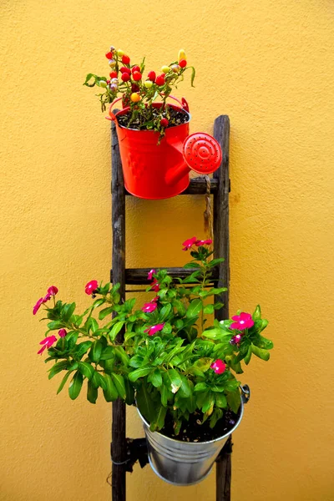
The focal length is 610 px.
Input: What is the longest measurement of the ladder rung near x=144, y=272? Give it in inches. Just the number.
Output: 8.2
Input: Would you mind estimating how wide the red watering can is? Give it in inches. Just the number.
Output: 6.7
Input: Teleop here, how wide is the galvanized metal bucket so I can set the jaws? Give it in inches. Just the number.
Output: 7.0
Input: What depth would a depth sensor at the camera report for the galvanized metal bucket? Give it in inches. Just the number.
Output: 40.7
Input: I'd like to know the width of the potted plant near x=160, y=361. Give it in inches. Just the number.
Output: 15.5
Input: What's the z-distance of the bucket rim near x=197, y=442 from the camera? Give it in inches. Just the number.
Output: 39.6
